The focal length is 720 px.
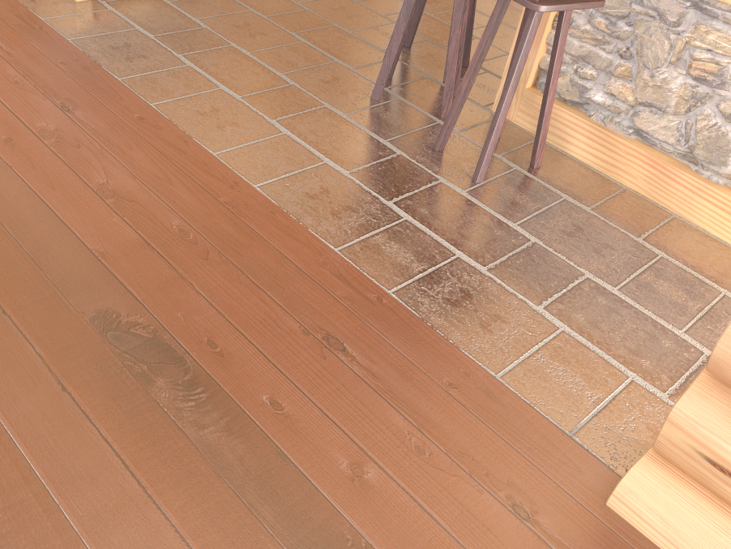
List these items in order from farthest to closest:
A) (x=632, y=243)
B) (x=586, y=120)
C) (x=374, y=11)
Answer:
(x=374, y=11) > (x=586, y=120) > (x=632, y=243)

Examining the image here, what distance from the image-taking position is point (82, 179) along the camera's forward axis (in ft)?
9.57

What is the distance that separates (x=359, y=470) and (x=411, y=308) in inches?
29.6

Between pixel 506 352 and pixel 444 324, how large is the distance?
241mm

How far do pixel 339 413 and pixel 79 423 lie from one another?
2.48 ft

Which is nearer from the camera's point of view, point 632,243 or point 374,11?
point 632,243

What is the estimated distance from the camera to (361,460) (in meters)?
2.10

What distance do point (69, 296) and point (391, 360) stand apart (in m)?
1.10

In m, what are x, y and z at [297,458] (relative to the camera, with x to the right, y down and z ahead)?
(-0.20, 0.53, 2.06)

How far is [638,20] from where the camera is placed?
11.1 ft

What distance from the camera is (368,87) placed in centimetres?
403

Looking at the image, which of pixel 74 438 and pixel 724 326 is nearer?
pixel 74 438

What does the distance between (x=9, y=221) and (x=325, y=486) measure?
5.16ft

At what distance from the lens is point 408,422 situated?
2.24m

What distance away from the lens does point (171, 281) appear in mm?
2541

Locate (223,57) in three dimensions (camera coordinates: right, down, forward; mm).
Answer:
(-799, -1220, 4025)

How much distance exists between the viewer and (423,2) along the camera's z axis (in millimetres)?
4374

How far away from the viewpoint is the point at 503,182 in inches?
137

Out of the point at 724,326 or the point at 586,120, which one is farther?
the point at 586,120

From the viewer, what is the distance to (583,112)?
3759 millimetres

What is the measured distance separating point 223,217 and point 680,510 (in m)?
1.91

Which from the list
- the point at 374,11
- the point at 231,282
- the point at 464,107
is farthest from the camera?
the point at 374,11

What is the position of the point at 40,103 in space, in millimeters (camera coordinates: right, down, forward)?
(-1511, -794, 3316)
